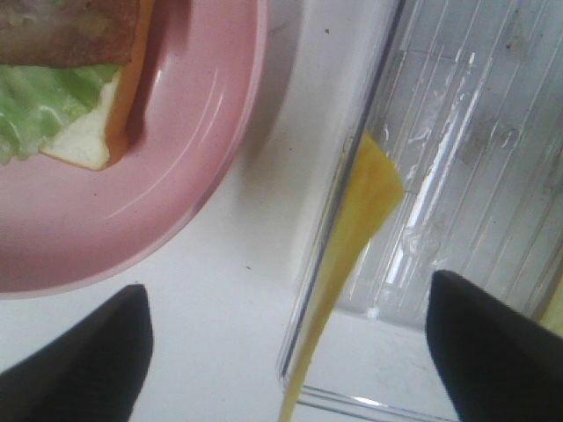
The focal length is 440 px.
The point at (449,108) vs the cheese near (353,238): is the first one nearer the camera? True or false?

False

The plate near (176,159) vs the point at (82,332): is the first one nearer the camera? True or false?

False

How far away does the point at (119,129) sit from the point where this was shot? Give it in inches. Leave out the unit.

6.1

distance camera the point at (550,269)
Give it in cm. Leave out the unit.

18.6

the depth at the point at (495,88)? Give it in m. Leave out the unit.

0.163

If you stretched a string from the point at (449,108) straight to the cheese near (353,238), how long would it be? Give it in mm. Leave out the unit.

88

